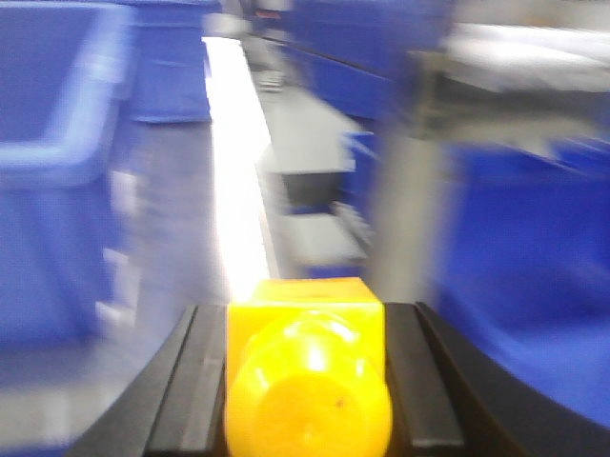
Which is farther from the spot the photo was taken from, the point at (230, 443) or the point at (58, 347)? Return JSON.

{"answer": "point at (58, 347)"}

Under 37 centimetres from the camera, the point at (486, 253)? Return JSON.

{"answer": false}

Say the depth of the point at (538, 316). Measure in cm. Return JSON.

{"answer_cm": 78.0}

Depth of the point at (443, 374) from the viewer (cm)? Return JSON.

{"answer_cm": 9.2}

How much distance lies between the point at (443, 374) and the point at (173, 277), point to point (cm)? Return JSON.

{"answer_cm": 33.9}

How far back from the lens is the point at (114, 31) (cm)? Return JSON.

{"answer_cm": 44.2}

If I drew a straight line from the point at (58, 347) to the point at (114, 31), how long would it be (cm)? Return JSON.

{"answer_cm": 28.5}

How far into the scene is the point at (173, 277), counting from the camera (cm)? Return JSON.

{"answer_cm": 40.1}

